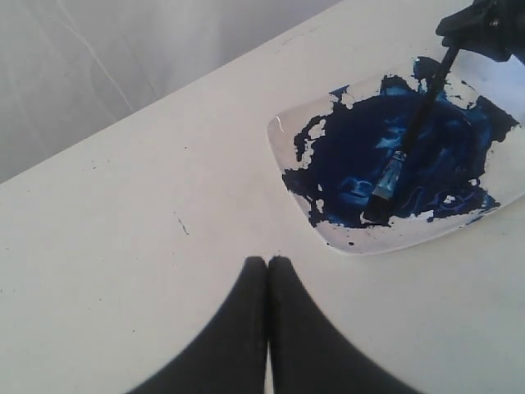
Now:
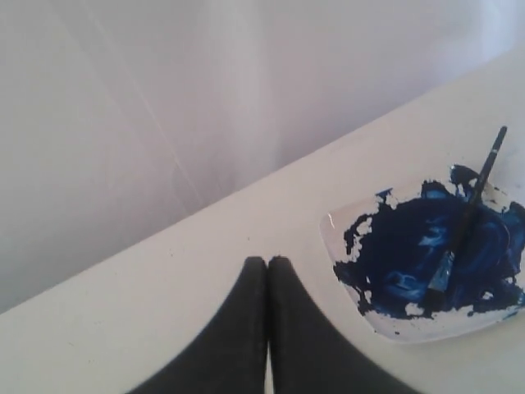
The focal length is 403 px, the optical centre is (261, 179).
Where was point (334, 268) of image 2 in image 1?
[283, 176]
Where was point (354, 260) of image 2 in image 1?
[305, 167]
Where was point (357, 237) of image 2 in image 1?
[308, 142]
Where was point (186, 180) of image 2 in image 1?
[108, 80]
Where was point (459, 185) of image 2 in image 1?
[423, 79]
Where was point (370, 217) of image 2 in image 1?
[323, 119]
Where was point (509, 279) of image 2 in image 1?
[473, 181]
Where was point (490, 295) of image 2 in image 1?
[452, 199]
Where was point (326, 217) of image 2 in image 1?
[275, 120]
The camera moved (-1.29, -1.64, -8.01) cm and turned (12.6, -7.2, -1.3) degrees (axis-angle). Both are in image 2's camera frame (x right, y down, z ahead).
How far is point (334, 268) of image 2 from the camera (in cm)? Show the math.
In image 1: (283, 176)
Lens distortion: small
Without the rotation = (283, 176) rotated by (-12.6, 7.2, 1.3) degrees = (335, 268)
Shift in x = 335 - 334 = 1 px, too small to triangulate
Estimated depth ≈ 51.6 cm
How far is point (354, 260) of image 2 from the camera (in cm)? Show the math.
In image 1: (305, 167)
Lens distortion: small
Without the rotation = (305, 167) rotated by (-12.6, 7.2, 1.3) degrees = (358, 259)
Shift in x = 358 - 354 = 4 px, too small to triangulate
Estimated depth ≈ 53.4 cm
